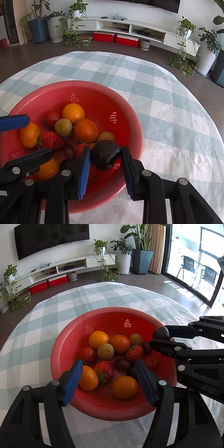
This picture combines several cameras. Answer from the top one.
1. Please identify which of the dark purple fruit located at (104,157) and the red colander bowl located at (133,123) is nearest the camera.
The dark purple fruit
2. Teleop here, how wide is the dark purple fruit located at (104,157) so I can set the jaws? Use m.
About 0.025 m
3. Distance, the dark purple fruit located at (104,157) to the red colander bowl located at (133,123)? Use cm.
About 6.6 cm
